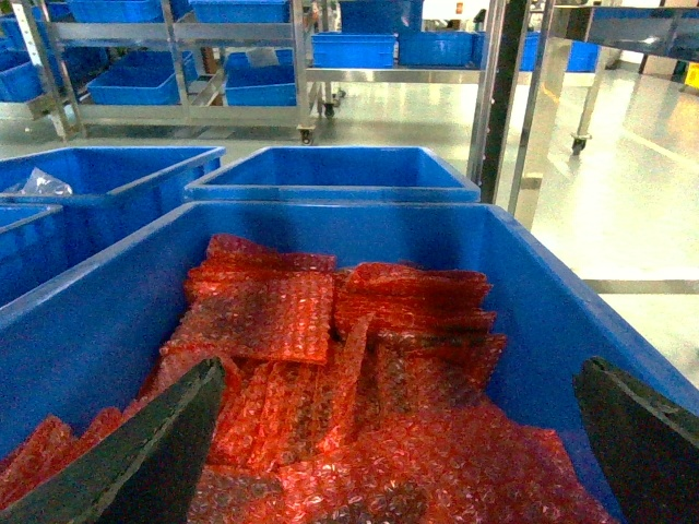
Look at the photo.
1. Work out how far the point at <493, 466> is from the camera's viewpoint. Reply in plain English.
Depth: 0.217 m.
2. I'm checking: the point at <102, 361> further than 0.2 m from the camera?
Yes.
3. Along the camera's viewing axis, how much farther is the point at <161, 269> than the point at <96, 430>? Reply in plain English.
It's 0.160 m deeper.
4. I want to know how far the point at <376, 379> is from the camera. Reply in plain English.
Close to 0.348 m.
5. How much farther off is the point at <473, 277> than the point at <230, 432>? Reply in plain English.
Depth difference is 0.157 m.
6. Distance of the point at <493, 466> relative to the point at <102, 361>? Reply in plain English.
I'd say 0.266 m.
